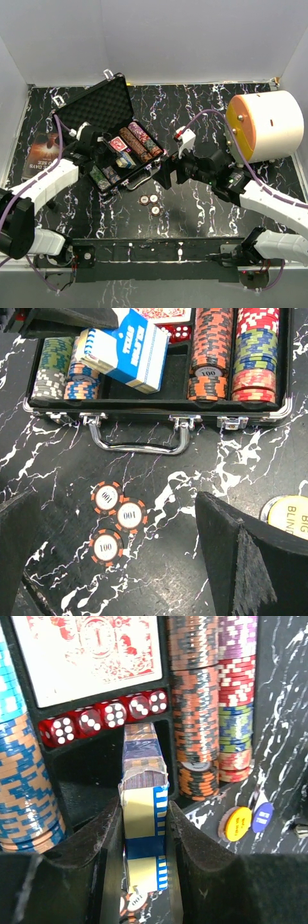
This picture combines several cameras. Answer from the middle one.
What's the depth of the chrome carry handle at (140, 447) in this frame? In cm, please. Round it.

~32 centimeters

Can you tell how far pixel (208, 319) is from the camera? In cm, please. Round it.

~29 centimeters

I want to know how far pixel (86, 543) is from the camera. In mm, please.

~311 millimeters

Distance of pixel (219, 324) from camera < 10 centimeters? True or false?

false

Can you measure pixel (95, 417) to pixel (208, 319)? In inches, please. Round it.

~6 inches

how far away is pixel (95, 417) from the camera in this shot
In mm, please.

~310 millimeters

